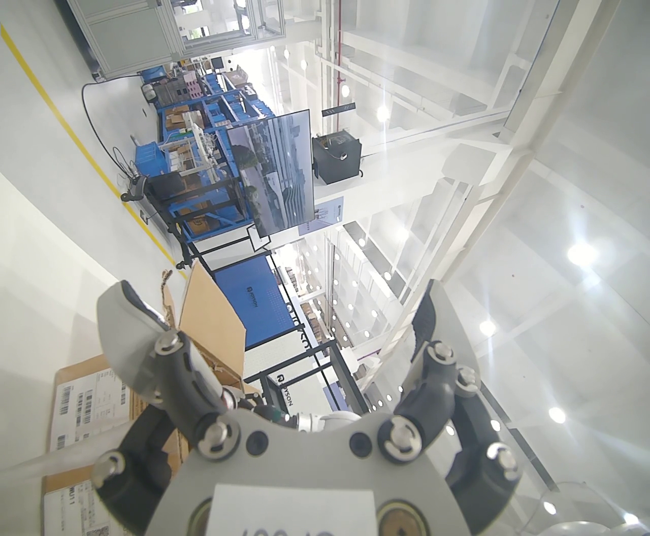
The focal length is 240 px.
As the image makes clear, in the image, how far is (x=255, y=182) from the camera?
8.651 ft

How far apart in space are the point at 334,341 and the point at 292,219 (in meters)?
2.418

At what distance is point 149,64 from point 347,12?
3550mm

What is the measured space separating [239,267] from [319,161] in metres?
2.020

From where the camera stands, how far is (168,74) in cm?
421.3

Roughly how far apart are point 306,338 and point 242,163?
2.253 m

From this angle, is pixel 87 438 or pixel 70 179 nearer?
pixel 87 438

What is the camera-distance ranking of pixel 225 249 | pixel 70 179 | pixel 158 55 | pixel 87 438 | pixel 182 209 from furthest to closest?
1. pixel 225 249
2. pixel 182 209
3. pixel 158 55
4. pixel 70 179
5. pixel 87 438

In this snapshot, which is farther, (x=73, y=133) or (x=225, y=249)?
(x=225, y=249)

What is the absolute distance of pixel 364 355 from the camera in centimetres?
708.0

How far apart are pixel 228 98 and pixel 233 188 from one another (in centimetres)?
330.1

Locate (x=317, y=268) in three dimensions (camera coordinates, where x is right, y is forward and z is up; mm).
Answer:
(194, 6727, 104)

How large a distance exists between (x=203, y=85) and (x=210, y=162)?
3.158 meters

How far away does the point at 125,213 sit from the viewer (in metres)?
1.962

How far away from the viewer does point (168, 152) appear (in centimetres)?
314.4

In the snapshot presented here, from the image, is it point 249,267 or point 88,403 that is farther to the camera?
point 249,267

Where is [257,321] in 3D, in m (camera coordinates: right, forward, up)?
(-0.761, 3.469, -0.691)

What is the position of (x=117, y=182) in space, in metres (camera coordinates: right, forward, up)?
(-1.653, 2.003, 0.768)

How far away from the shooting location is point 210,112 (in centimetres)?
434.9

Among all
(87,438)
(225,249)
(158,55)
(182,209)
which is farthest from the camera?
(225,249)

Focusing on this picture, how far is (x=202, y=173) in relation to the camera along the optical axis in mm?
2731

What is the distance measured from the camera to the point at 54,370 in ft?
0.922

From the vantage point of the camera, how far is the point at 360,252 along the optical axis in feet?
21.138
